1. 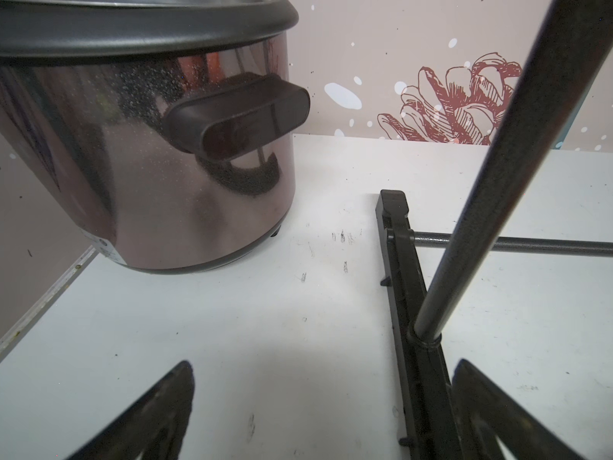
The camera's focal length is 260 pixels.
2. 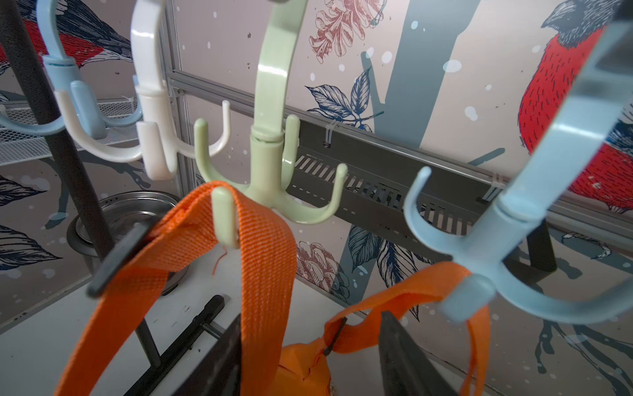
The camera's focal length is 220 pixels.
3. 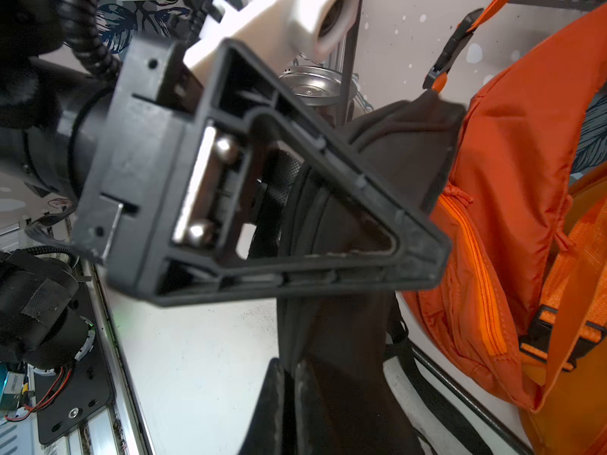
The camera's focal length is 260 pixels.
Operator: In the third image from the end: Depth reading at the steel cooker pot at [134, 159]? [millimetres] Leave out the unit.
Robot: 142
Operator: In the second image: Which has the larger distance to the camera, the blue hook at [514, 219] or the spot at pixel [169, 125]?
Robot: spot at pixel [169, 125]
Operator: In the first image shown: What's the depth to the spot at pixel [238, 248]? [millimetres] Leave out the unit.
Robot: 210
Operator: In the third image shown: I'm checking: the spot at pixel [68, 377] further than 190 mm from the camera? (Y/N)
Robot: Y
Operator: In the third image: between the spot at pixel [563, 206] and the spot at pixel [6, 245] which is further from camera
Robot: spot at pixel [6, 245]
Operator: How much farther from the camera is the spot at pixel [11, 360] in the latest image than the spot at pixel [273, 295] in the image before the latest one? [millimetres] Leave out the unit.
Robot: 154
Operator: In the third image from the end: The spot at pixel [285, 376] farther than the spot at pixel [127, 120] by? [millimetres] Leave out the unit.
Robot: 51
